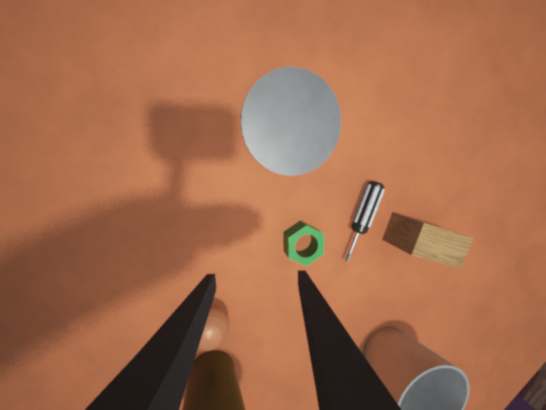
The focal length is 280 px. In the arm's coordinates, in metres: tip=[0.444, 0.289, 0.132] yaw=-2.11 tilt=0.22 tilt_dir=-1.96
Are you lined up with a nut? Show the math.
Nut: at (310, 250)
Where the gripper would land: (233, 218)
Offset right in the image ≈ 0.079 m
Offset up in the image ≈ -0.040 m
Image right, in the arm's axes = (cos(yaw), sin(yaw)) = (cos(-2.11), sin(-2.11)) = (-0.513, -0.858)
Image up, in the arm's axes = (-sin(yaw), cos(yaw)) = (0.858, -0.513)
Move = offset right × image right + offset up × image up = 0.079 × (-0.513, -0.858) + (-0.040) × (0.858, -0.513) = (-0.075, -0.047) m
Target = tip + move = (0.444, 0.289) + (-0.075, -0.047) = (0.369, 0.242) m
Length of the move = √((-0.075)² + (-0.047)²) = 0.089 m
Lined up (within 0.02 m)? 0.089 ≥ 0.02, so no
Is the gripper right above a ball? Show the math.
Ball: at (215, 329)
Where the gripper would land: (233, 218)
Offset right in the image ≈ -0.027 m
Offset up in the image ≈ -0.094 m
Image right, in the arm's axes = (cos(yaw), sin(yaw)) = (cos(-2.11), sin(-2.11)) = (-0.513, -0.858)
Image up, in the arm's axes = (-sin(yaw), cos(yaw)) = (0.858, -0.513)
Move = offset right × image right + offset up × image up = -0.027 × (-0.513, -0.858) + (-0.094) × (0.858, -0.513) = (-0.067, 0.071) m
Target = tip + move = (0.444, 0.289) + (-0.067, 0.071) = (0.377, 0.360) m
Length of the move = √((-0.067)² + 0.071²) = 0.098 m
Lined up (within 0.02 m)? 0.098 ≥ 0.02, so no
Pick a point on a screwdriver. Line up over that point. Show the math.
Screwdriver: at (366, 211)
Where the gripper would land: (233, 218)
Offset right in the image ≈ 0.139 m
Offset up in the image ≈ 0.000 m
Image right, in the arm's axes = (cos(yaw), sin(yaw)) = (cos(-2.11), sin(-2.11)) = (-0.513, -0.858)
Image up, in the arm's axes = (-sin(yaw), cos(yaw)) = (0.858, -0.513)
Move = offset right × image right + offset up × image up = 0.139 × (-0.513, -0.858) + 0.000 × (0.858, -0.513) = (-0.071, -0.119) m
Target = tip + move = (0.444, 0.289) + (-0.071, -0.119) = (0.373, 0.170) m
Length of the move = √((-0.071)² + (-0.119)²) = 0.139 m
Lined up already (within 0.02 m)? 0.139 ≥ 0.02, so no
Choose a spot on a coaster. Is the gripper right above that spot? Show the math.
Coaster: at (291, 120)
Where the gripper would land: (233, 218)
Offset right in the image ≈ 0.062 m
Offset up in the image ≈ 0.094 m
Image right, in the arm's axes = (cos(yaw), sin(yaw)) = (cos(-2.11), sin(-2.11)) = (-0.513, -0.858)
Image up, in the arm's axes = (-sin(yaw), cos(yaw)) = (0.858, -0.513)
Move = offset right × image right + offset up × image up = 0.062 × (-0.513, -0.858) + 0.094 × (0.858, -0.513) = (0.049, -0.101) m
Target = tip + move = (0.444, 0.289) + (0.049, -0.101) = (0.493, 0.188) m
Length of the move = √(0.049² + (-0.101)²) = 0.112 m
Lined up (within 0.02 m)? 0.112 ≥ 0.02, so no
